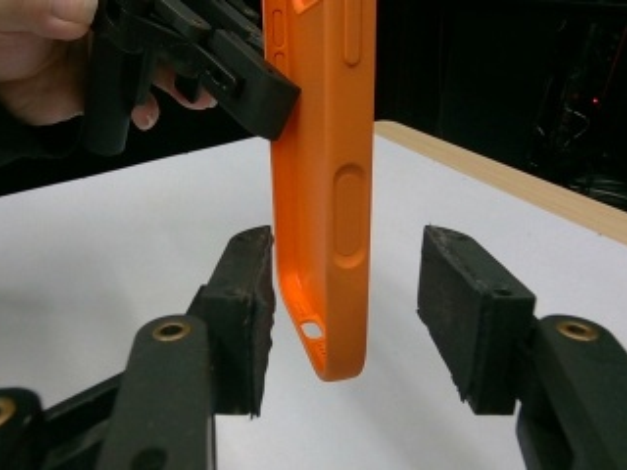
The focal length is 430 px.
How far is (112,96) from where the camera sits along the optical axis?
0.217 meters

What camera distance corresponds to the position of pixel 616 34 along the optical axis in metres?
1.587

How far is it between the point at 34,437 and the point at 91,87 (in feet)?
0.680

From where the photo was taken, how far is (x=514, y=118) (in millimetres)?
1526

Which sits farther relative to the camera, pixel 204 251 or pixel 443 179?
pixel 443 179

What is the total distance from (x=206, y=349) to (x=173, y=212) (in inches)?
15.31

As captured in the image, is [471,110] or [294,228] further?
[471,110]

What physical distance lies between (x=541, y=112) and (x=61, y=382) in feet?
5.794

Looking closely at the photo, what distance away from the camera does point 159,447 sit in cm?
4.5

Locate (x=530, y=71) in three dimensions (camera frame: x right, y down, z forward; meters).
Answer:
(0.722, -0.546, 1.417)

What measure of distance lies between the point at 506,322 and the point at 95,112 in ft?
0.738

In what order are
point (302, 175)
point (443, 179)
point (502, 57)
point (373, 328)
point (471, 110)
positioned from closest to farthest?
1. point (302, 175)
2. point (373, 328)
3. point (443, 179)
4. point (502, 57)
5. point (471, 110)

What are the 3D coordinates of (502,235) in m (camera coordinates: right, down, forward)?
(0.166, 0.001, 0.374)

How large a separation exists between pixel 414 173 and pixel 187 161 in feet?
0.914

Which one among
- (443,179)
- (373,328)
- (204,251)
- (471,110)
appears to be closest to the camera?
(373,328)

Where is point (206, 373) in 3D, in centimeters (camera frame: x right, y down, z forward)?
(-1.4, 1.9, 5.7)

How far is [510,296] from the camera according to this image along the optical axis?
73mm

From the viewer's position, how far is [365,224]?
105 mm

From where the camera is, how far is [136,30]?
0.149 m

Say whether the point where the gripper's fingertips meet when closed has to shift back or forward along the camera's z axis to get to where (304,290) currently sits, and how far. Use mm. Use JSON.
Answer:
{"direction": "forward", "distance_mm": 51}

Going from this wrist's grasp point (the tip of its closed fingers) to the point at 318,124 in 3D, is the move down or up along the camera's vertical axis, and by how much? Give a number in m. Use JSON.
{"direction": "up", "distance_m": 0.042}

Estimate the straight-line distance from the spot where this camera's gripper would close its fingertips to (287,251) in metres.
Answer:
0.061

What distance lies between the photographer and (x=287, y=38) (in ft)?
0.487

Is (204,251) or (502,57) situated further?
(502,57)

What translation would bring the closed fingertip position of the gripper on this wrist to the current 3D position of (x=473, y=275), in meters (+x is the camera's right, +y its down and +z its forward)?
(0.022, -0.001, -0.032)

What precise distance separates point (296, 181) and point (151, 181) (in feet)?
1.241

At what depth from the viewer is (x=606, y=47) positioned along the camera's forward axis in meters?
1.630
